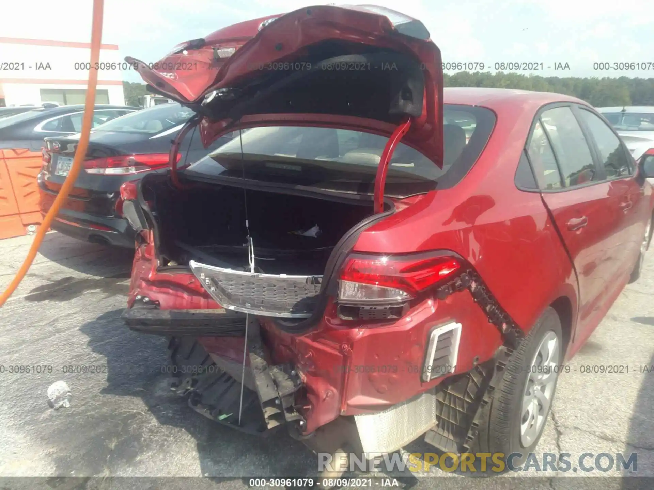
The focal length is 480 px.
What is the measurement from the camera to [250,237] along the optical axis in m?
2.89

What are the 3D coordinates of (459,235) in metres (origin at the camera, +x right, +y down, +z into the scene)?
(0.48, -0.03, 1.76)

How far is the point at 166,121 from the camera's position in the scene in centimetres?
513

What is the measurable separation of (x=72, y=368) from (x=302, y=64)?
2568mm

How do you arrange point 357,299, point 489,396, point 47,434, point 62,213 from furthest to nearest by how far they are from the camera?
point 62,213 → point 47,434 → point 489,396 → point 357,299

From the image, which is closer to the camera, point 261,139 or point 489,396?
point 489,396

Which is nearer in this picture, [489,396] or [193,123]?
[489,396]

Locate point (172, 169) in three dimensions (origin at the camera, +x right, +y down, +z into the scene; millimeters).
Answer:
(-907, -442, 2818)

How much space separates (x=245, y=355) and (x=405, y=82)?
1287 millimetres

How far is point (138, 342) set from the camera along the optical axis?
3.51 meters

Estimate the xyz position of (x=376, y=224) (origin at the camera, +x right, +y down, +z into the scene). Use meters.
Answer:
(0.18, -0.07, 1.71)

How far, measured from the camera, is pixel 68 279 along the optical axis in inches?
188

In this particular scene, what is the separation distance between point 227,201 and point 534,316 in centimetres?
192

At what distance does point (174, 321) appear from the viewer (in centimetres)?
213

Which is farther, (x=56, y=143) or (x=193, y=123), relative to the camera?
(x=56, y=143)

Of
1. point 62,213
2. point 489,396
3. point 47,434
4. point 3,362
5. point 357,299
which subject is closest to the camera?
point 357,299

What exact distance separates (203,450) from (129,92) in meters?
35.4

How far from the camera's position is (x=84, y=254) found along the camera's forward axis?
5.55m

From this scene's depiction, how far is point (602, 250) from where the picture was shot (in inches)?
109

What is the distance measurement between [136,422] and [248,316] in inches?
47.7

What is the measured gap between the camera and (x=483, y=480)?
2258 mm

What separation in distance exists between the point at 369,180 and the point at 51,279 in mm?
3932

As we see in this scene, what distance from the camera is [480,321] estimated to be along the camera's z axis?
6.07 feet
